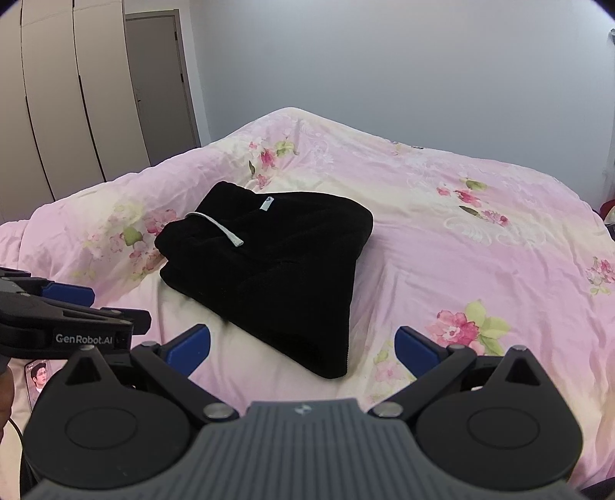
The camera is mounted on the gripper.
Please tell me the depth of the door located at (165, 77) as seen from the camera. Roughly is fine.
215 cm
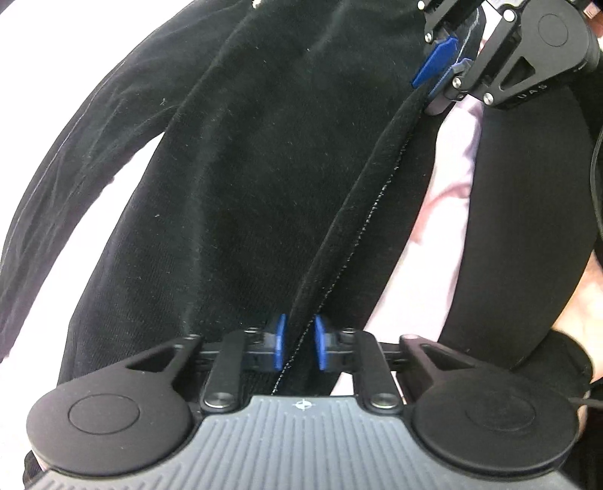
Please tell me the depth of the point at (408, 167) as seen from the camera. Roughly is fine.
19 cm
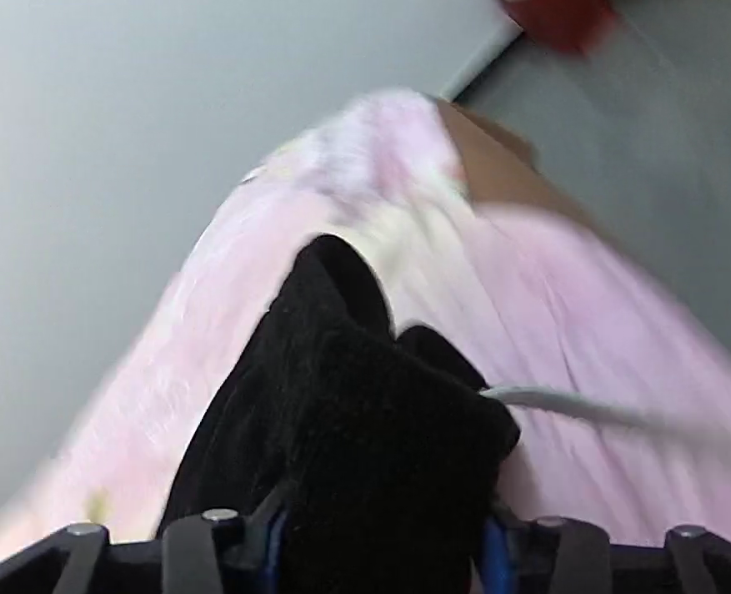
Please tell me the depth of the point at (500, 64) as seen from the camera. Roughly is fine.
186 cm
